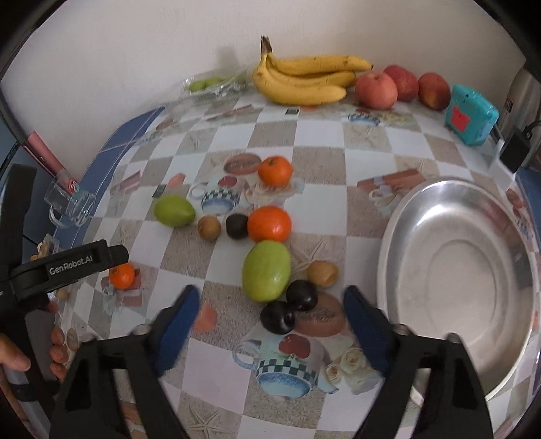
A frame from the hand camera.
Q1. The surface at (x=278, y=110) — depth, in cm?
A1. 30.5cm.

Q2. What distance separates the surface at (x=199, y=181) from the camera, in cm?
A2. 26.6cm.

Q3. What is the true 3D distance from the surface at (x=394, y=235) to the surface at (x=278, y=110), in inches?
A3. 10.7in.

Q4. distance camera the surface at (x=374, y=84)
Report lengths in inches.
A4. 9.0in.

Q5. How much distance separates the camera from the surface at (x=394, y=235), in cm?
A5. 14.8cm.

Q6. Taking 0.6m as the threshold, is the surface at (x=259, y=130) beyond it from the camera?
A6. No.

